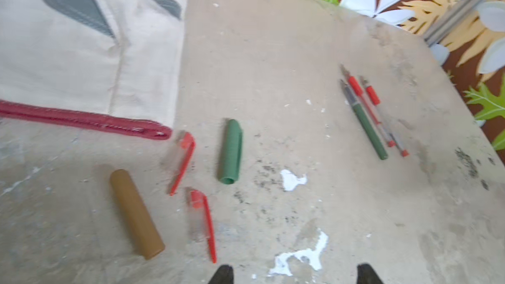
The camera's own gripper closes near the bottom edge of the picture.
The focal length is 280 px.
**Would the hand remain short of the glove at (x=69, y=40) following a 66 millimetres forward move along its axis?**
yes

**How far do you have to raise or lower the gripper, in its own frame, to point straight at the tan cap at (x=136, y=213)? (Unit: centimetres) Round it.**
down: 4 centimetres

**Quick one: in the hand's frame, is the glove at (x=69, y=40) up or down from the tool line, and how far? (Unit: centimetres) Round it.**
up: 4 centimetres

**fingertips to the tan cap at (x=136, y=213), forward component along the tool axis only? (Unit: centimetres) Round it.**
approx. 8 centimetres

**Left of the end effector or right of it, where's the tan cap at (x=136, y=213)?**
left

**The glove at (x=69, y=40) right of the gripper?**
no

